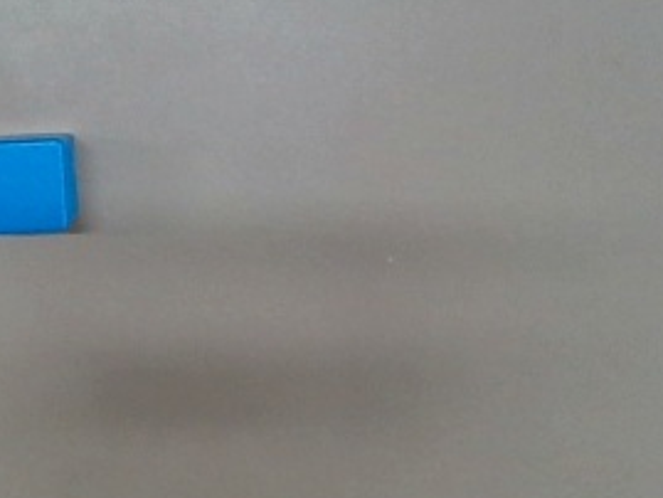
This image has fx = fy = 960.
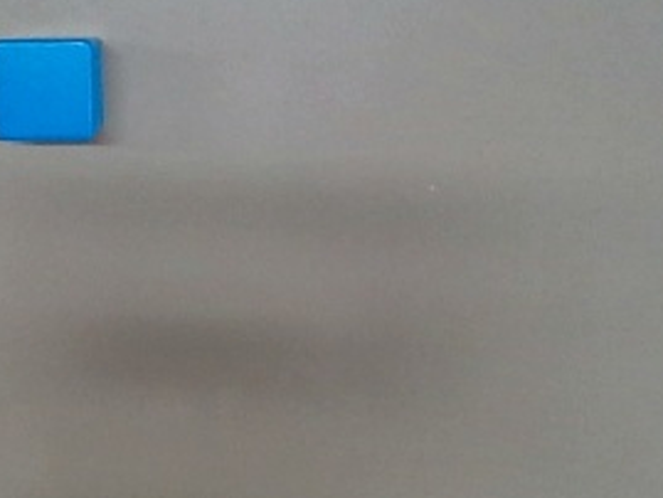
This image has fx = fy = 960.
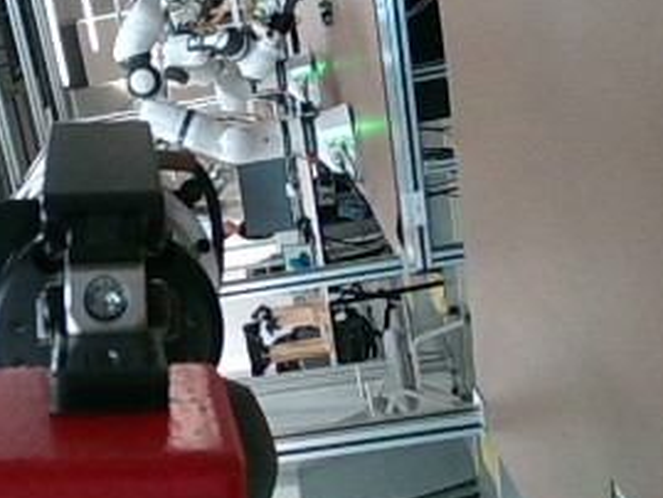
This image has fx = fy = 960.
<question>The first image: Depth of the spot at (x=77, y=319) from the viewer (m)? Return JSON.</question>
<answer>{"value_m": 0.549}</answer>
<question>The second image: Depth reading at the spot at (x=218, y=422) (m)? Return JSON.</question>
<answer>{"value_m": 0.554}</answer>
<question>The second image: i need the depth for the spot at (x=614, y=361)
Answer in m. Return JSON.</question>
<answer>{"value_m": 0.573}</answer>
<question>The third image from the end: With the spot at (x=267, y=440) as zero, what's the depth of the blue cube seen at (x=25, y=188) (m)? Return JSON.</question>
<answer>{"value_m": -0.090}</answer>
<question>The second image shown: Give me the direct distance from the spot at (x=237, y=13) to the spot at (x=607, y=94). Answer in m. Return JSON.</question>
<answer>{"value_m": 0.203}</answer>
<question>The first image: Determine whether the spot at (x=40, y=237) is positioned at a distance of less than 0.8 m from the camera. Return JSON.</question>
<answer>{"value": true}</answer>
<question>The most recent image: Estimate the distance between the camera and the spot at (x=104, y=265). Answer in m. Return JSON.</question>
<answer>{"value_m": 0.250}</answer>
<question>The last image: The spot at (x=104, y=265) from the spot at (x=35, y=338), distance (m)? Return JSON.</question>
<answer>{"value_m": 0.075}</answer>
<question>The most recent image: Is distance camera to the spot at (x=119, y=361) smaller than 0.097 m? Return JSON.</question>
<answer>{"value": false}</answer>
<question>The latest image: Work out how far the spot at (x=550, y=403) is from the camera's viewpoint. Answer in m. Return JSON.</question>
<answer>{"value_m": 1.201}</answer>
